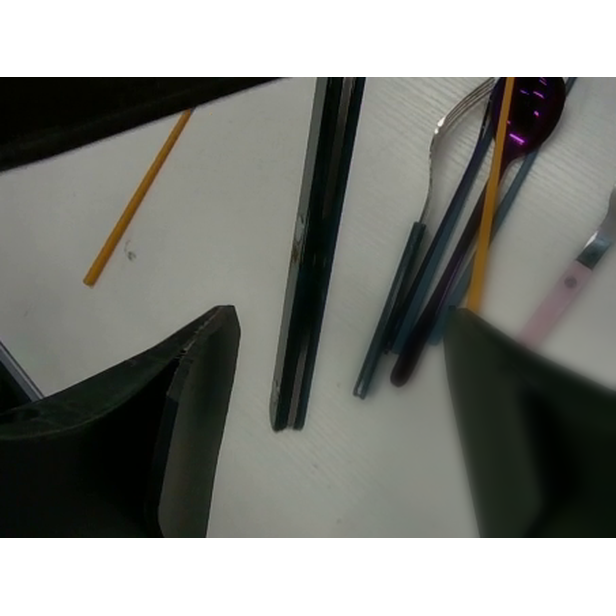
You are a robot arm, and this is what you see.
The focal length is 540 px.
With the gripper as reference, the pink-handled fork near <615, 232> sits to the right.
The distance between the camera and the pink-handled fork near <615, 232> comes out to 29.6 cm.
